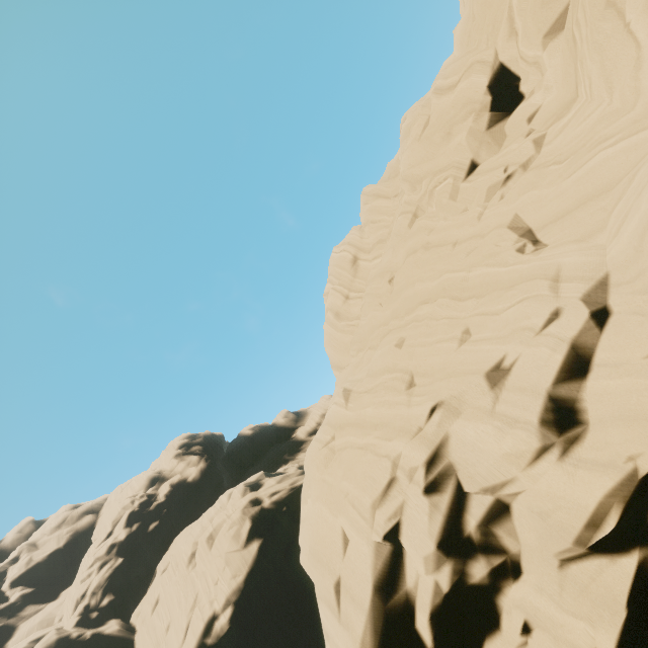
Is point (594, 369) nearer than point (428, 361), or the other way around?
point (594, 369)

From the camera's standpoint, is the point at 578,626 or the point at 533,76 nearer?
the point at 578,626

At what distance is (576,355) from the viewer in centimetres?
862

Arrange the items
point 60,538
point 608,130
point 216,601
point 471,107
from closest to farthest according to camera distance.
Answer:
point 608,130 → point 471,107 → point 216,601 → point 60,538

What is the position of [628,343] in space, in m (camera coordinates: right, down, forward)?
(7.45, 0.48, 7.94)

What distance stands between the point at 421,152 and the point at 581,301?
1304 centimetres

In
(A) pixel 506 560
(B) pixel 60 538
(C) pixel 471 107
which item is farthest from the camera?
(B) pixel 60 538

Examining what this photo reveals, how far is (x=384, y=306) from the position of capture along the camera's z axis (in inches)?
722

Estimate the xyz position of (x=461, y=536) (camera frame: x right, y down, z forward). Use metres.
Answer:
(3.72, 5.75, 8.79)

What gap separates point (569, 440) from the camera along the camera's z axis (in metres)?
7.88

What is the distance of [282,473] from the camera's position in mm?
61188

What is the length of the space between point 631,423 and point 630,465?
0.88 metres

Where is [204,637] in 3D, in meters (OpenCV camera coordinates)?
(-14.19, 37.06, 38.31)

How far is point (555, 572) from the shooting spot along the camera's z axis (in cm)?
770

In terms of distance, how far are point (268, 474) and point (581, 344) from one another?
62227 millimetres

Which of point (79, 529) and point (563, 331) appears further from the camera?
point (79, 529)

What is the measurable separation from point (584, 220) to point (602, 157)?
216cm

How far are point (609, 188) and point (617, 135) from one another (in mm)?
1986

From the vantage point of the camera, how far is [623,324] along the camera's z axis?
8156 millimetres

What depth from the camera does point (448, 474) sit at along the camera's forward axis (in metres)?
9.03

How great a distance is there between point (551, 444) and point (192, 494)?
73.4 m

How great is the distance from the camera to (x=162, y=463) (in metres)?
75.1

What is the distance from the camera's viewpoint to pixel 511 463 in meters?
8.17
